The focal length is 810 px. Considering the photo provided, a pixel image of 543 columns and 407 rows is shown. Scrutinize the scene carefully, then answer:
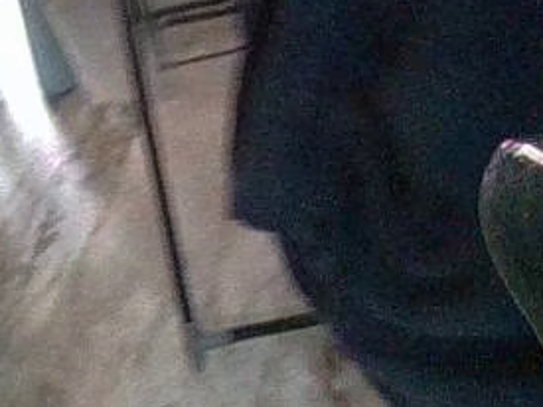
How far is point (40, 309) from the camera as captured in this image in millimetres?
1127

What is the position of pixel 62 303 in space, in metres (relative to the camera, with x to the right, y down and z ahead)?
(-0.294, 0.139, 1.133)

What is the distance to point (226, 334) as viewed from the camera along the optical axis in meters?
1.019

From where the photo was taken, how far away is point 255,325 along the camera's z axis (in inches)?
40.45

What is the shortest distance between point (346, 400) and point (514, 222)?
3.062ft

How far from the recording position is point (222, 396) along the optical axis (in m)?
1.013

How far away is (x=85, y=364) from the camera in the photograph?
105.8cm

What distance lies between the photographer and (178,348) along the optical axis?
3.495 ft

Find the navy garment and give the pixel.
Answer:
(407, 123)

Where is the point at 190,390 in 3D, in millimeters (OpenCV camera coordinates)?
(-101, 227, 1022)

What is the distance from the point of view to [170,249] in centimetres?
94.7

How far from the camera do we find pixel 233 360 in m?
1.046
